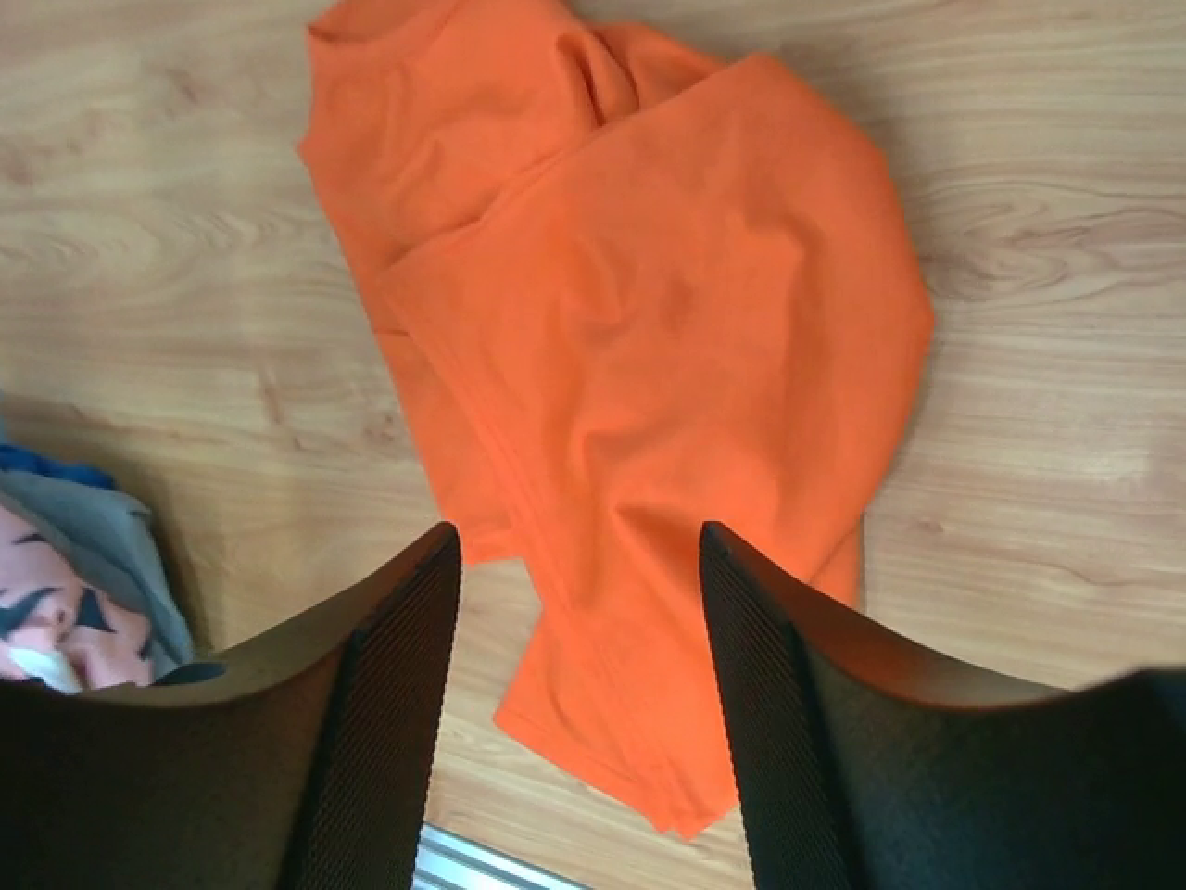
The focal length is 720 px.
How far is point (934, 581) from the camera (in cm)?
29.3
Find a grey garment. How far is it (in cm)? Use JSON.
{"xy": [97, 527], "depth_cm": 46.9}
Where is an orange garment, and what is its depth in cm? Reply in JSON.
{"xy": [627, 251], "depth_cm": 27.3}
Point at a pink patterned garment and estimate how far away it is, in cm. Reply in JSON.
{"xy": [67, 638], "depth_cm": 41.9}
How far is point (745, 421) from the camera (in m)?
0.271
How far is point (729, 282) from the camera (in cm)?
26.2
